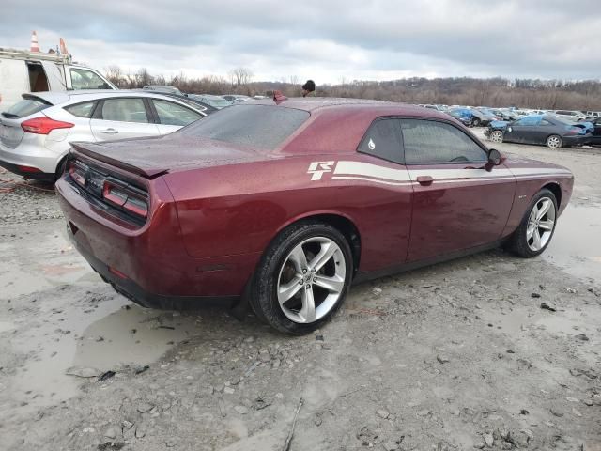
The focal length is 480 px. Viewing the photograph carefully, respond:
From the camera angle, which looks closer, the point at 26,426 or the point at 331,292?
the point at 26,426

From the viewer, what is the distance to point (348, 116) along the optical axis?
3359 millimetres

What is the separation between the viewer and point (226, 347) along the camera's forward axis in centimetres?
296

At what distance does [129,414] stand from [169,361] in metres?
0.49

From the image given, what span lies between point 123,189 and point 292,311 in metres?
1.26

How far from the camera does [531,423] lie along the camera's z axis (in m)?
2.37

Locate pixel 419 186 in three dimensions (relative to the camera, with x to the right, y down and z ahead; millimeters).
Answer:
(861, -282, 3492)

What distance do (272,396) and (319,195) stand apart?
118cm

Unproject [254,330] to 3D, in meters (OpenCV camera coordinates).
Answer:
(-0.30, 0.69, 3.19)

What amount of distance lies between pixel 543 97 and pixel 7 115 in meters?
84.0

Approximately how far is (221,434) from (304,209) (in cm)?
130

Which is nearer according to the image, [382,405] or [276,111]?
[382,405]

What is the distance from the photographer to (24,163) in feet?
20.1

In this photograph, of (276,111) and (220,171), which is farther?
(276,111)

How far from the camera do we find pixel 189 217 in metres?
2.44

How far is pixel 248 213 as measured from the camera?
2633mm

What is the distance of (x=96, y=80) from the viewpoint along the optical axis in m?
11.1

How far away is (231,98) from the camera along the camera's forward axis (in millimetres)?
27453

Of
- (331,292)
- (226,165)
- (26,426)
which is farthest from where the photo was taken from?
(331,292)

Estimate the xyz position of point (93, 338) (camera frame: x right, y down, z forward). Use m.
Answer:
(-1.29, 0.70, 2.99)

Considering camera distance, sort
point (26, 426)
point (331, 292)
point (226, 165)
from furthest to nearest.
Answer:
point (331, 292), point (226, 165), point (26, 426)

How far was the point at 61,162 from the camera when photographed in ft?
20.4

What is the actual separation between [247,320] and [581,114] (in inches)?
1917
